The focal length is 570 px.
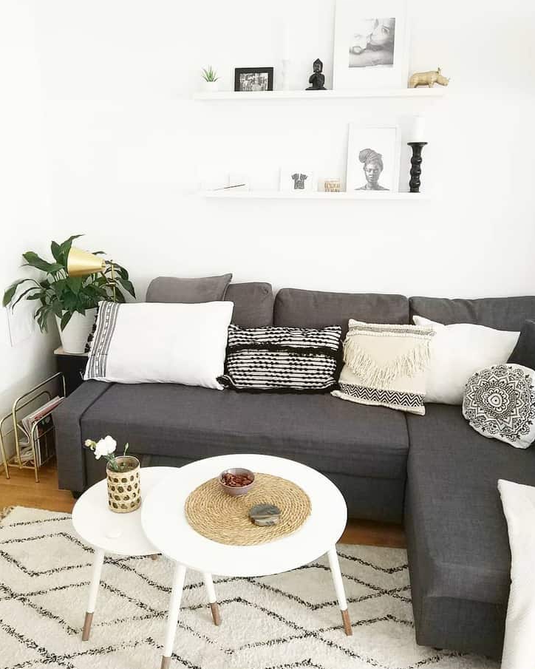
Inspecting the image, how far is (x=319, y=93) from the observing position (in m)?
2.67

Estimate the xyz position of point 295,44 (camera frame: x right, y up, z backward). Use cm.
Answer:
(13, 139, -276)

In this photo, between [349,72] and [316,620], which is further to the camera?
[349,72]

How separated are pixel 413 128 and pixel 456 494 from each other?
1.67 metres

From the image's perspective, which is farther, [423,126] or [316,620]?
[423,126]

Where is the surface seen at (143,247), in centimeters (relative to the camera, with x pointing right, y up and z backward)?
(-68, 48, -316)

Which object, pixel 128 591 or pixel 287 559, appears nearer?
pixel 287 559

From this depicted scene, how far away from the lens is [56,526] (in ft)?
7.62

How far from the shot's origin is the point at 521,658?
1496mm

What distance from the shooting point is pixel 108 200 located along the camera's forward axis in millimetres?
3126

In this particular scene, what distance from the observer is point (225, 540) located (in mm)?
1546

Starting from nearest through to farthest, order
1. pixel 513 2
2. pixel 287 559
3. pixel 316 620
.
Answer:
pixel 287 559 < pixel 316 620 < pixel 513 2

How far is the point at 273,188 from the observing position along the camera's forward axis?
2956mm

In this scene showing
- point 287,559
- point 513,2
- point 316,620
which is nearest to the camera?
point 287,559

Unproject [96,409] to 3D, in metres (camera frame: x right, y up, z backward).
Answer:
(-0.72, -0.32, -2.42)

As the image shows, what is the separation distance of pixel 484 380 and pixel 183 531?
136 cm

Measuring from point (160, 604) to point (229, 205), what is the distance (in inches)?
76.1

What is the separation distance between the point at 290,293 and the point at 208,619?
1555 mm

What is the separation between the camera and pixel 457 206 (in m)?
2.82

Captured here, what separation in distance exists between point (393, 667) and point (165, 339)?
1.57m

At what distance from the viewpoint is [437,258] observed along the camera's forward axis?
9.53ft

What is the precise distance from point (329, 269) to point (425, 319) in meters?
0.60

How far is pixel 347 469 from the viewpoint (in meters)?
2.24
